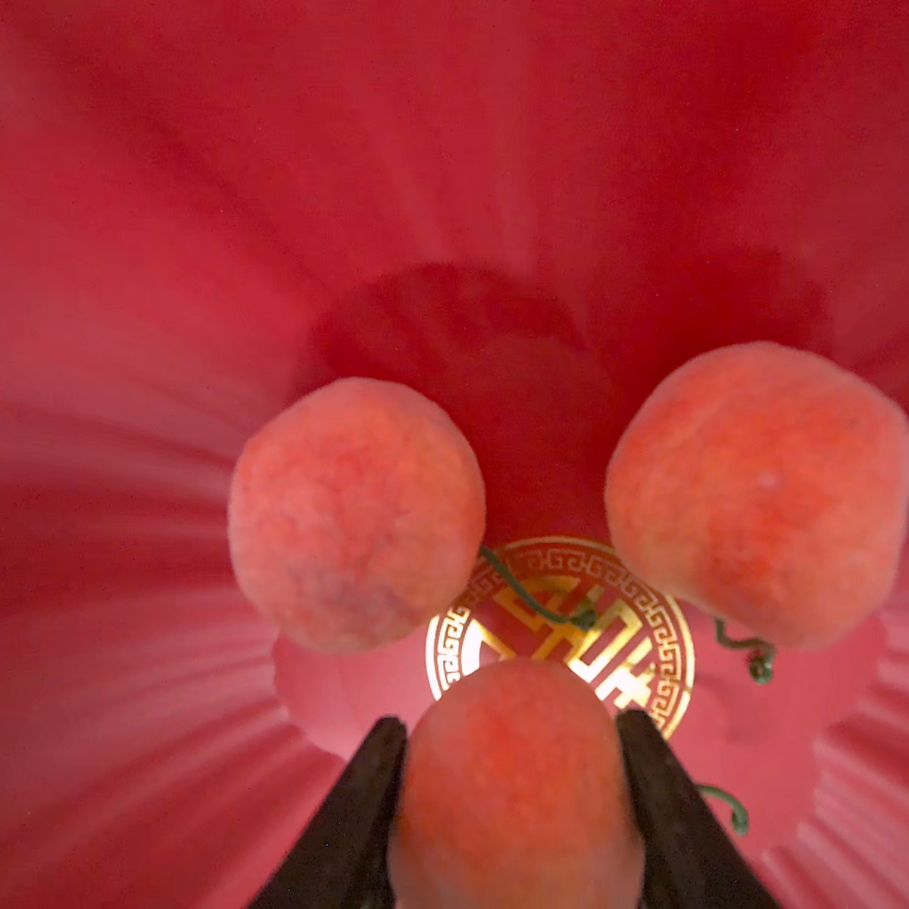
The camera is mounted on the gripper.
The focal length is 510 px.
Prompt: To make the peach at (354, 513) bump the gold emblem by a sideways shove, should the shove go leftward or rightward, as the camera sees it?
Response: rightward

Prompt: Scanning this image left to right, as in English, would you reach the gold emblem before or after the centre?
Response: after

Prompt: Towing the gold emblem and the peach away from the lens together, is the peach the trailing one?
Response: yes

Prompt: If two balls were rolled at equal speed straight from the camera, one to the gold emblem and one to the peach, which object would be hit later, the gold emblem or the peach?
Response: the gold emblem

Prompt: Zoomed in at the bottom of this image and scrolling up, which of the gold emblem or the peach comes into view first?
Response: the gold emblem

